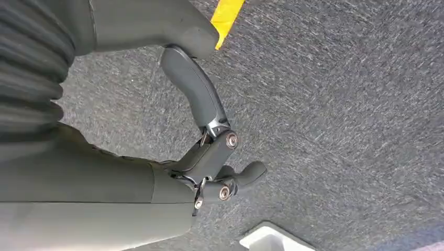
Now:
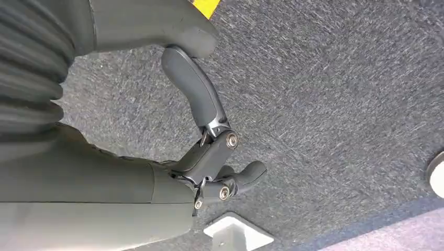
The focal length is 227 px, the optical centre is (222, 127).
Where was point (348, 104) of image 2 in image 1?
[393, 98]
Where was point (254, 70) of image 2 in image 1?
[284, 70]
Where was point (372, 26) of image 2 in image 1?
[416, 8]
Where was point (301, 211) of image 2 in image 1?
[345, 220]
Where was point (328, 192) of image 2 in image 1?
[375, 198]
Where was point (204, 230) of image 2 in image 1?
[240, 241]
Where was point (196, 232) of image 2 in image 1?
[232, 243]
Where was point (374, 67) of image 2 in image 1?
[423, 53]
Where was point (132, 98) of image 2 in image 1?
[162, 109]
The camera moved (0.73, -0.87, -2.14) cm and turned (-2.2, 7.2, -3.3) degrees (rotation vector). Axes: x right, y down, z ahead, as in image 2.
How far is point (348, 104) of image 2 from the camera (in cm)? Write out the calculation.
Match in image 1: (393, 98)
Lens distortion: small
Without the rotation = (393, 98) rotated by (2.2, -7.2, 3.3) degrees = (354, 100)
Disparity in x = 354 - 348 = 6 px, too small to triangulate
Estimated depth ~ 67.3 cm
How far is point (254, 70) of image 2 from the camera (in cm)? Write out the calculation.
Match in image 1: (284, 70)
Lens distortion: small
Without the rotation = (284, 70) rotated by (2.2, -7.2, 3.3) degrees = (258, 65)
Disparity in y = 65 - 70 = -5 px, too small to triangulate
Estimated depth ~ 67.2 cm
